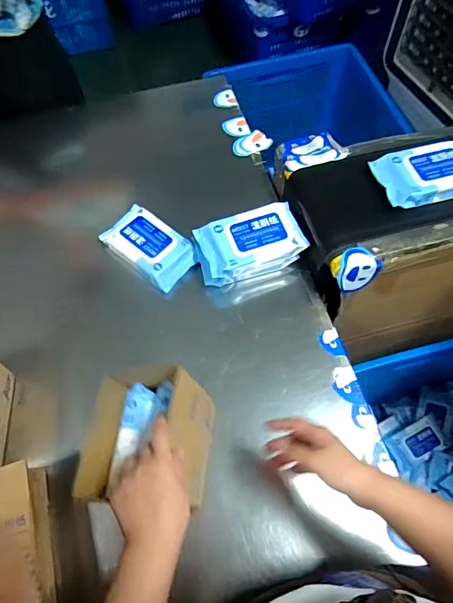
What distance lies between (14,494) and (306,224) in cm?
60.7

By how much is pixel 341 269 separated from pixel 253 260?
0.149m

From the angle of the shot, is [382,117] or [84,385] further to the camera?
[382,117]

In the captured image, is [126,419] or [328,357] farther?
[328,357]

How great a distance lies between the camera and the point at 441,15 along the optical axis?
117.6 cm

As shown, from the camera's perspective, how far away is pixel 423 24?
1.236 m

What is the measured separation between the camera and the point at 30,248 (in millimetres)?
1215

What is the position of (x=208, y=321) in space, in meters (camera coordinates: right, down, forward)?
(-0.033, 0.036, 0.746)

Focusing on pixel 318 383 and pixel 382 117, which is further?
pixel 382 117

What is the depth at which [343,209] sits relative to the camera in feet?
2.381

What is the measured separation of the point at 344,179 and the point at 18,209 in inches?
35.69

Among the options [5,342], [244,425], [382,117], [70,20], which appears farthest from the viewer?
[70,20]

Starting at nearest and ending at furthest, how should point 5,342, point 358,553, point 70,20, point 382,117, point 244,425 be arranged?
point 358,553
point 244,425
point 5,342
point 382,117
point 70,20

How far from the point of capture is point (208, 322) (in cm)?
74.5

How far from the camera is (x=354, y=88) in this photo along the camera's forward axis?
1480mm

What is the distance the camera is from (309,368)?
2.323ft

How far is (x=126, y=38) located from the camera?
2164 millimetres

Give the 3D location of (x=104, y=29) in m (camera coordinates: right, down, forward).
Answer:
(-0.614, -1.369, 2.094)

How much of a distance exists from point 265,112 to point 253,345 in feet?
3.796

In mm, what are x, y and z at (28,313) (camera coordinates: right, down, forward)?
(-585, 36, 1228)

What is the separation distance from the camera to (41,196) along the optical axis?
1.198 meters

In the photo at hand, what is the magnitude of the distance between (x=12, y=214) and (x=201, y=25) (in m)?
1.680

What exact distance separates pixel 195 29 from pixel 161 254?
201.0 cm
